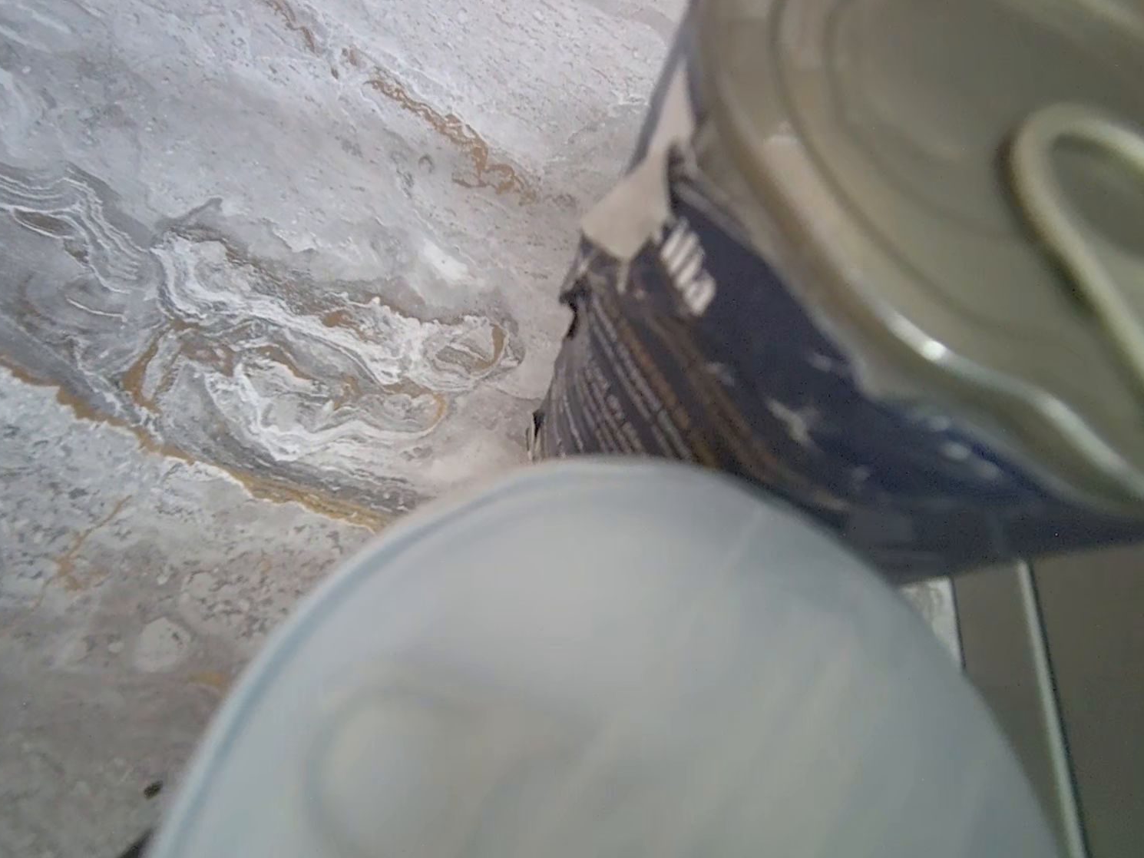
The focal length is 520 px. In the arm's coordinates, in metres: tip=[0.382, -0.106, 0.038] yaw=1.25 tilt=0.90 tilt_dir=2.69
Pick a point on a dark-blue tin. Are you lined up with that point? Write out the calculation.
Dark-blue tin: pixel (749, 364)
Spot straight below the gripper: (528, 713)
Offset right in the image: about 0.007 m
Offset up in the image: about 0.031 m
Image right, in the arm's axes = (cos(yaw), sin(yaw)) = (cos(1.25), sin(1.25)) = (0.315, 0.949)
Image up, in the arm's axes = (-sin(yaw), cos(yaw)) = (-0.949, 0.315)
Move = offset right * image right + offset up * image up = 0.007 * (0.315, 0.949) + 0.031 * (-0.949, 0.315) = (-0.027, 0.016) m
New position = tip + move = (0.382, -0.106) + (-0.027, 0.016) = (0.355, -0.090) m
Distance to move = sqrt((-0.027)^2 + 0.016^2) = 0.031 m
Lined up (within 0.02 m)? 0.031 >= 0.02, so no
